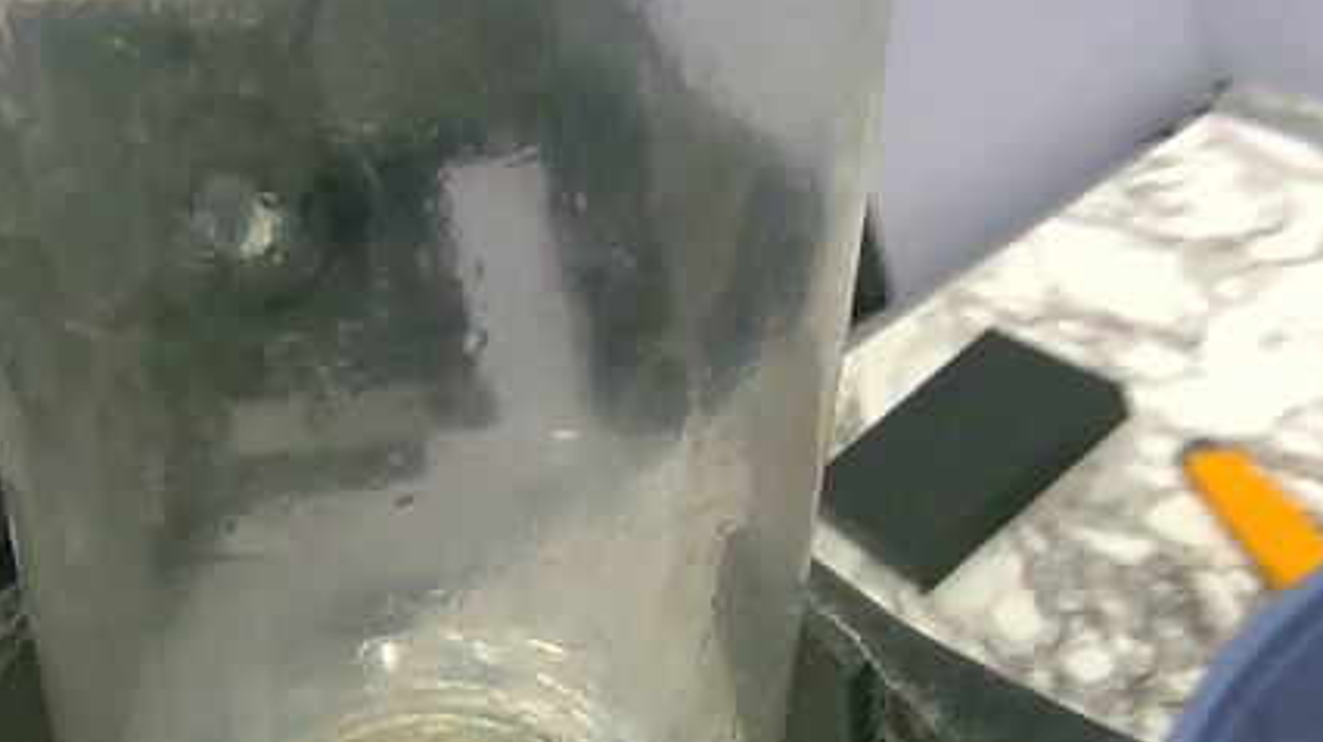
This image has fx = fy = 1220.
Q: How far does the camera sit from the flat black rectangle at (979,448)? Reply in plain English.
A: About 68.3 cm from the camera.
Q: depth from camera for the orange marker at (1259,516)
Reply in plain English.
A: It's roughly 57.6 cm from the lens.
